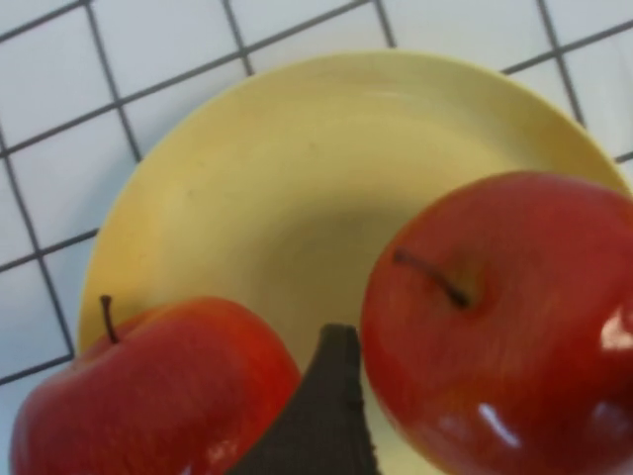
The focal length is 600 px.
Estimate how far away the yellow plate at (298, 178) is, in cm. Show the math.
Actual size ≈ 16.7 cm
Edge pixels: (79, 331), (521, 89)
Size in the image = √((521 − 79)² + (331 − 89)²) = 504 px
Depth = focal length × actual size / size in the image = 600 × 16.7 / 504 = 19.9 cm
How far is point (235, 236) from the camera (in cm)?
21.8
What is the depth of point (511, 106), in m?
0.191
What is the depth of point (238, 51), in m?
0.220
